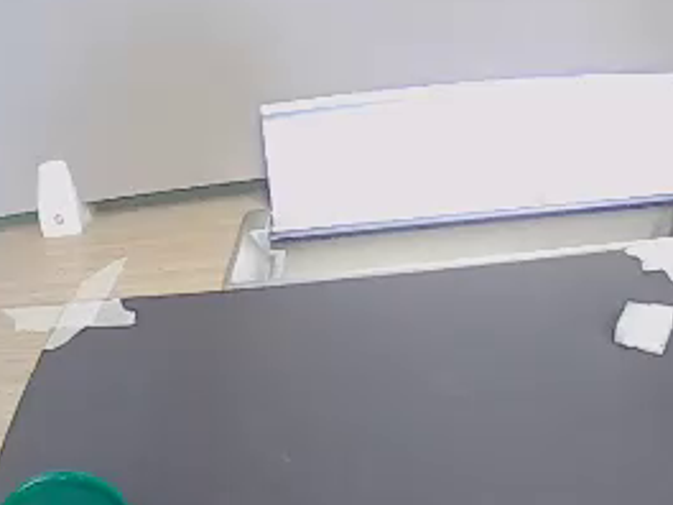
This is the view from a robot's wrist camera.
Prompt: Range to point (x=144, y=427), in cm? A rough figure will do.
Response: 31

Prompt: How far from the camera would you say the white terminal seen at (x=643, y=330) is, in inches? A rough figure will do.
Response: 12

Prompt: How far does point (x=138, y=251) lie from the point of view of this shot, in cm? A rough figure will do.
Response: 48

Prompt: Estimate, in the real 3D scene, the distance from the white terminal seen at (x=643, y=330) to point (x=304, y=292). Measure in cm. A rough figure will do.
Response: 18

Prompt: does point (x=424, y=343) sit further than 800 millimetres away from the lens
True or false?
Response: False.

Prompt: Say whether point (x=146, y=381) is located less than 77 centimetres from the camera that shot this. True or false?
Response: True.

